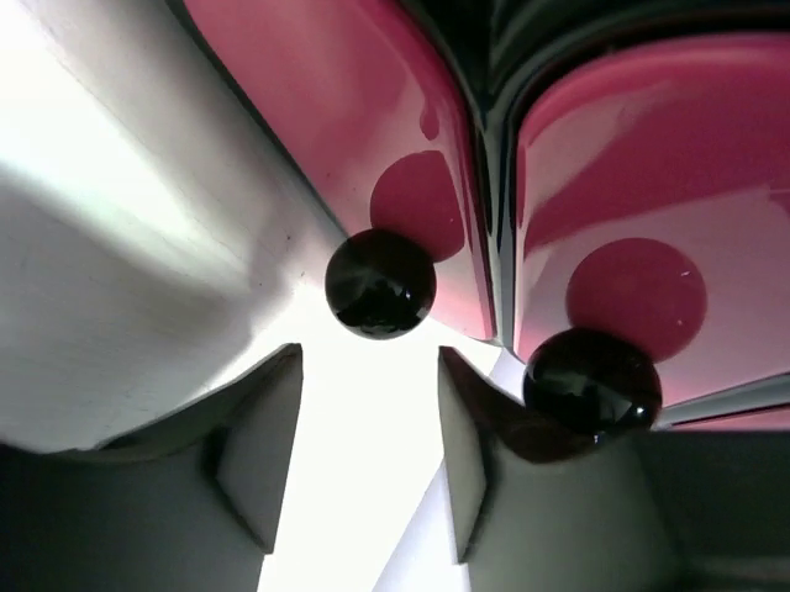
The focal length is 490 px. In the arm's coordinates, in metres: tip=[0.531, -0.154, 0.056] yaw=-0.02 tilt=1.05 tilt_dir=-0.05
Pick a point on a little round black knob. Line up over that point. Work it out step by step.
Little round black knob: pixel (379, 284)
Going straight down, the gripper lands at: (277, 308)
Error right in the image ≈ 0.000 m
Error up in the image ≈ 0.038 m
Image right, in the arm's axes = (cos(yaw), sin(yaw)) = (cos(-0.02), sin(-0.02)) = (1.000, -0.020)
Image up, in the arm's axes = (-sin(yaw), cos(yaw)) = (0.020, 1.000)
Move = error right · image right + error up · image up = 0.000 · (1.000, -0.020) + 0.038 · (0.020, 1.000) = (0.001, 0.038) m
New position = tip + move = (0.531, -0.154) + (0.001, 0.038) = (0.532, -0.116) m
Length of the move = √(0.001² + 0.038²) = 0.038 m
Lined up to begin with (within 0.02 m)? 0.038 ≥ 0.02, so no
